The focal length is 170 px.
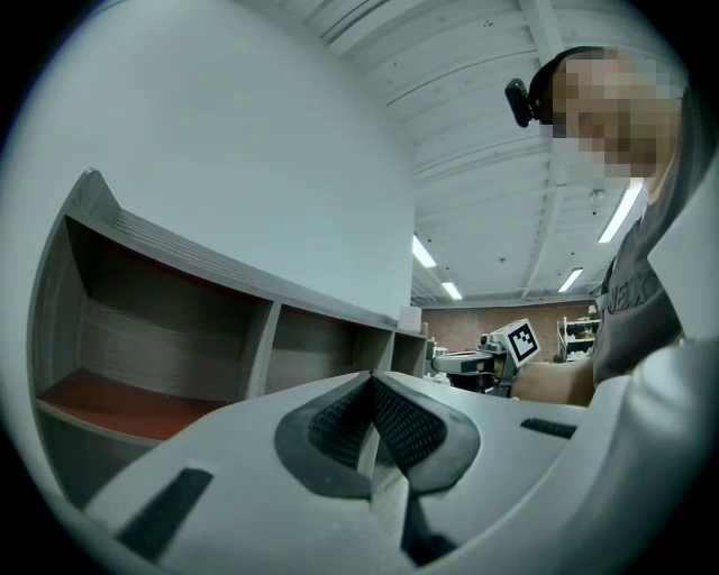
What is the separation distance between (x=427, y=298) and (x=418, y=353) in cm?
466.4

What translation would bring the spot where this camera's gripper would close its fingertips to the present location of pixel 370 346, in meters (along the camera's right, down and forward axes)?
(0.013, 0.114, 0.362)

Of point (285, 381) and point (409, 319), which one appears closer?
point (285, 381)

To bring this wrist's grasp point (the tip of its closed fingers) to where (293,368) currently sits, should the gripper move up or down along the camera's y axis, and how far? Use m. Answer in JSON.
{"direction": "down", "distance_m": 0.140}

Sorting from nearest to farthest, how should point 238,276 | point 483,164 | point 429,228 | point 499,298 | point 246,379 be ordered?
1. point 246,379
2. point 238,276
3. point 483,164
4. point 429,228
5. point 499,298

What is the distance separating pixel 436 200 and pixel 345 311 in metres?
2.027

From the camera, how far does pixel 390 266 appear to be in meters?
0.713

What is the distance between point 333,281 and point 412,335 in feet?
1.032

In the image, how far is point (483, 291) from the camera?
4.168 meters

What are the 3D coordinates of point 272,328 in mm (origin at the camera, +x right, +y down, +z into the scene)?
(-124, 55, 214)

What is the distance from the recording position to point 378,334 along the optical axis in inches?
18.31

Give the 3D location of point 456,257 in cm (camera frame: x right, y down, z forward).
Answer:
(180.0, -58.8, 299.1)

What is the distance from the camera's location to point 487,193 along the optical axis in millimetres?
1544

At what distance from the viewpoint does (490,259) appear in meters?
2.797

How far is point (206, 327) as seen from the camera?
23.4cm

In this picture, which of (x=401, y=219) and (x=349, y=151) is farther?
(x=401, y=219)

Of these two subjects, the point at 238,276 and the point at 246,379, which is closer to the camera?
the point at 246,379

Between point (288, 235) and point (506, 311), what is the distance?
5528mm

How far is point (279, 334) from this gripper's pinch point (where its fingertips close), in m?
0.312

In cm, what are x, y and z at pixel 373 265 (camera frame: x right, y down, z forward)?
(4.0, -8.5, 62.6)

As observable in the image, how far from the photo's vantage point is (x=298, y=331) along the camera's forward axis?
1.265ft

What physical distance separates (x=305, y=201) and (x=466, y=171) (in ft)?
5.958

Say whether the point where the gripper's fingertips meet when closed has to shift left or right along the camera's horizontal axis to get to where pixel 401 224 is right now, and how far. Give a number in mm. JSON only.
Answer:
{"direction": "right", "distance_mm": 192}

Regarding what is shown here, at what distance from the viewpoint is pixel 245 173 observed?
0.296 m

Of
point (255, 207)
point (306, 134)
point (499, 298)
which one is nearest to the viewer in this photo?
point (255, 207)

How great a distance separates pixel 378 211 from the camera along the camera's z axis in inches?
26.61

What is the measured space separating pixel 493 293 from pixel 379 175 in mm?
4895
